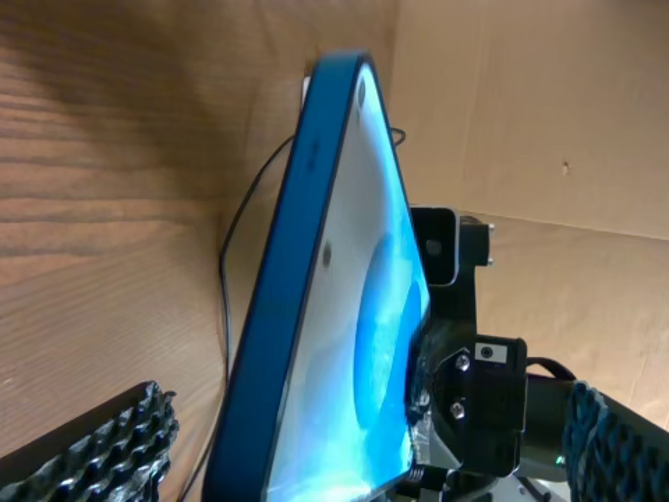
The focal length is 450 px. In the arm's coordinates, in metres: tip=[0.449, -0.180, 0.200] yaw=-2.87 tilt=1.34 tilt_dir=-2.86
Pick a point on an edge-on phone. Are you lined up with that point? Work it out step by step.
Edge-on phone: at (311, 439)
Spot straight below the gripper: (357, 408)
Error right in the picture ≈ -0.024 m
Error up in the picture ≈ 0.016 m (measured in the arm's xy plane; from this camera angle, the point appears below the landing spot)
Picture right, in the arm's axes = (cos(yaw), sin(yaw)) = (cos(-2.87), sin(-2.87)) = (-0.963, -0.268)
Picture up, in the arm's axes = (-sin(yaw), cos(yaw)) = (0.268, -0.963)
Move = error right * picture right + error up * picture up = -0.024 * (-0.963, -0.268) + 0.016 * (0.268, -0.963) = (0.027, -0.009) m
Target = tip + move = (0.449, -0.180) + (0.027, -0.009) = (0.476, -0.189) m
Distance to move = sqrt(0.027^2 + (-0.009)^2) = 0.028 m
Lined up (within 0.02 m)? 0.028 >= 0.02, so no
